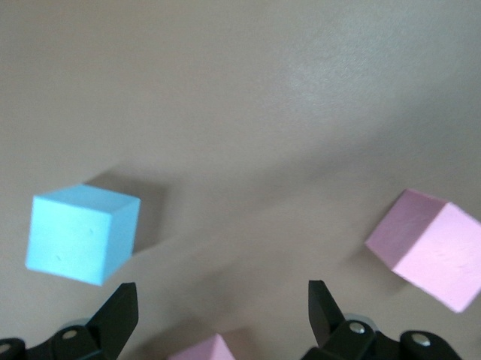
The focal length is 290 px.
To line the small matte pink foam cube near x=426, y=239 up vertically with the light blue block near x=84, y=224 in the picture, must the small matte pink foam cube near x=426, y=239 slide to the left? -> yes
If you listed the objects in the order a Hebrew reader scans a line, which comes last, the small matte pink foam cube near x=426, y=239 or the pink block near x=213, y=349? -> the pink block
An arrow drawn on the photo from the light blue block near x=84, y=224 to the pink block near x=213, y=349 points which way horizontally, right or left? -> right
